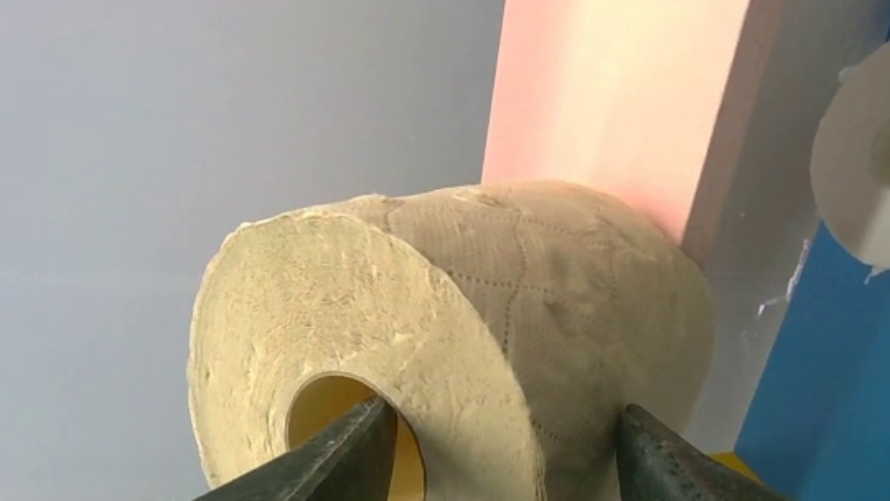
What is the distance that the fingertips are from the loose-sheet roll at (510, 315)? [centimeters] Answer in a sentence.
That's about 3.3 cm.
